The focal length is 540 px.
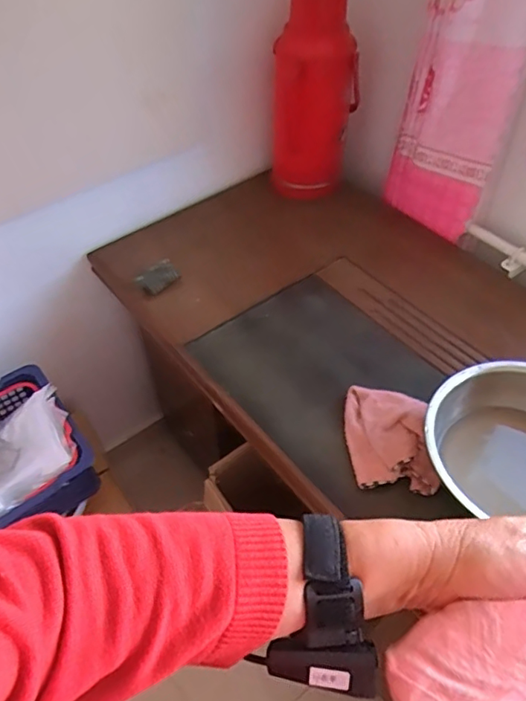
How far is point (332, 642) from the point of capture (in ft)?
1.082

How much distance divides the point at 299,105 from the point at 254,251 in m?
0.288

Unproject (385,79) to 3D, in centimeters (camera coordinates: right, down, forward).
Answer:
(27.8, -61.7, 125.6)

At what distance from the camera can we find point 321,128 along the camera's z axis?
1.062m

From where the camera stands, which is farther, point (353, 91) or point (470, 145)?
point (353, 91)

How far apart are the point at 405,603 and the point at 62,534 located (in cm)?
21.2

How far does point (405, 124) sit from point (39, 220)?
26.93 inches

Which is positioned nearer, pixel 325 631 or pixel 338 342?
pixel 325 631

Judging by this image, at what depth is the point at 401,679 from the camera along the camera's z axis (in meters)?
0.302

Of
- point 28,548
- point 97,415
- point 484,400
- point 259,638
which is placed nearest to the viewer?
point 28,548

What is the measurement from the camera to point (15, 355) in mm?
1128

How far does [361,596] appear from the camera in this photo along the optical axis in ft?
1.038

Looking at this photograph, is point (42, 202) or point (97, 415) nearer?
point (42, 202)

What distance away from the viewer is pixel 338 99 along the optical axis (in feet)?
3.377

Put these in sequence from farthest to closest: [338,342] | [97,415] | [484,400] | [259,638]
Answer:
[97,415]
[338,342]
[484,400]
[259,638]

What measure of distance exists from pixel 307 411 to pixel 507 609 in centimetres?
51.7

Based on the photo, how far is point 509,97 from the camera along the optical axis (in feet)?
2.915

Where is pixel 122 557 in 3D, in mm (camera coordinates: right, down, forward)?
(-75, 111, 283)

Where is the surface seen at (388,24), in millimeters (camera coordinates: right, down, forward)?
(263, -684, 1164)

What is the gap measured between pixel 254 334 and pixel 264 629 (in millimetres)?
630

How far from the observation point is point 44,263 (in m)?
1.012

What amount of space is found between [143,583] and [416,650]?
0.167 meters

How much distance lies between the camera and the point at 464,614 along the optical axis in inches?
12.58
